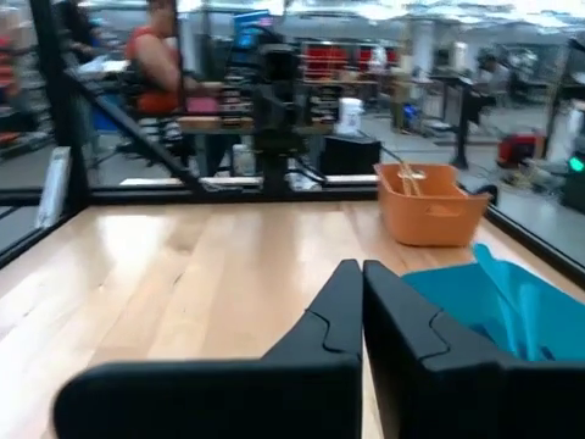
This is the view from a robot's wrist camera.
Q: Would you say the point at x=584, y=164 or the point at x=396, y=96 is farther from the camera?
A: point at x=396, y=96
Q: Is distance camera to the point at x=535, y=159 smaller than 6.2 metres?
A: yes
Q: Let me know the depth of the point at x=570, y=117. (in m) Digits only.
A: 3.58
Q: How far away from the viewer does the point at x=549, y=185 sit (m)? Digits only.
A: 3.55
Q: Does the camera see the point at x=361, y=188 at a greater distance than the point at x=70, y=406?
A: yes
